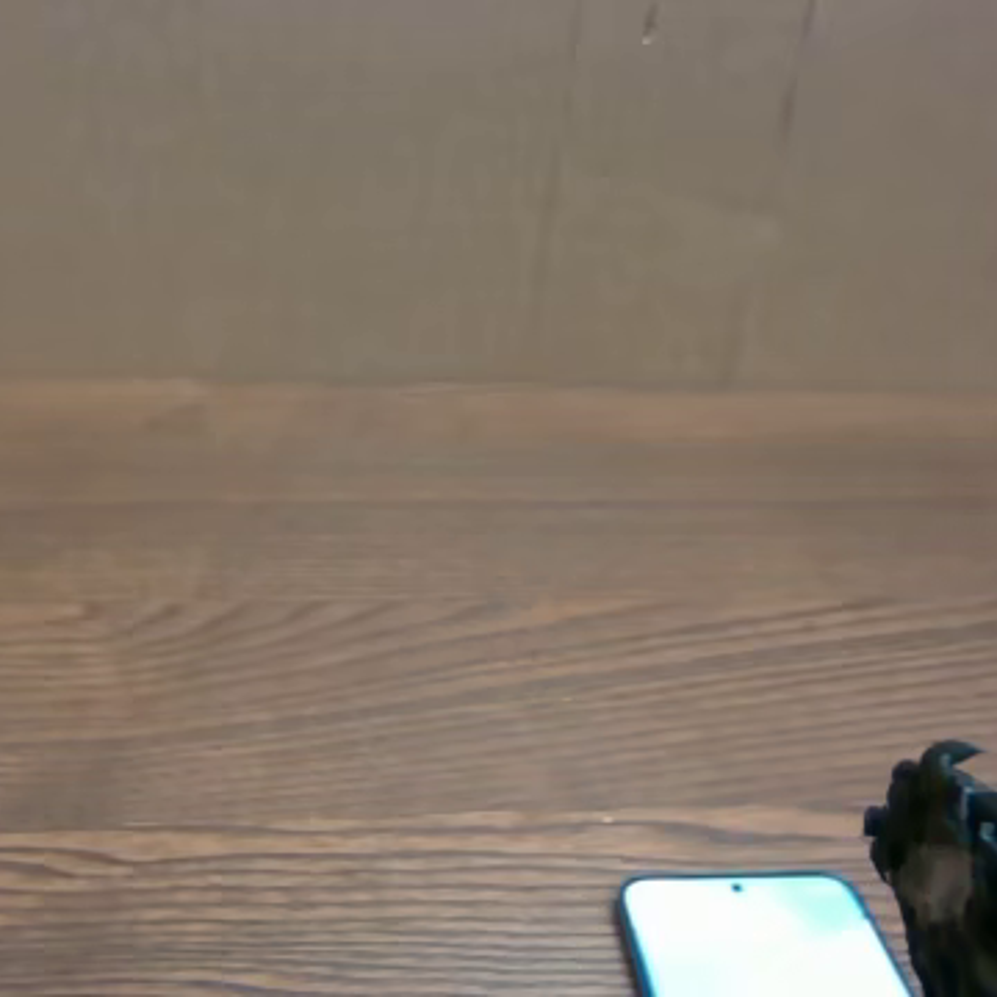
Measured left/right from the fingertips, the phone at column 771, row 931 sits 4.3 inches to the right.
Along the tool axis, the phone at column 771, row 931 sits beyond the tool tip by 4.3 inches.
